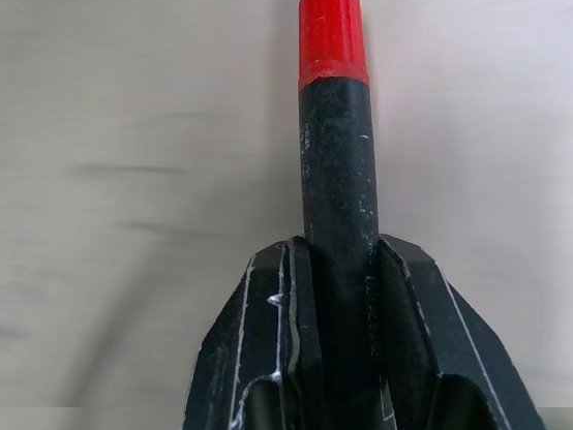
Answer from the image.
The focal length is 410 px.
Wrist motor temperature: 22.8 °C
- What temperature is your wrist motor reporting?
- 22.8 °C
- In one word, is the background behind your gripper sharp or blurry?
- Blurry
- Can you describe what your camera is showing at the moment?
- I see a dark, pen-like object with a red end between the two black fingers of my gripper. Behind it is a pale greyish surface with some soft, blurry shadows.
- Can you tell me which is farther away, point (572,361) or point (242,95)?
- I think point (242,95).
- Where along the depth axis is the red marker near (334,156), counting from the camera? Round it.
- About 9 cm from the camera.
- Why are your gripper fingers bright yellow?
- They aren't yellow, they're black.
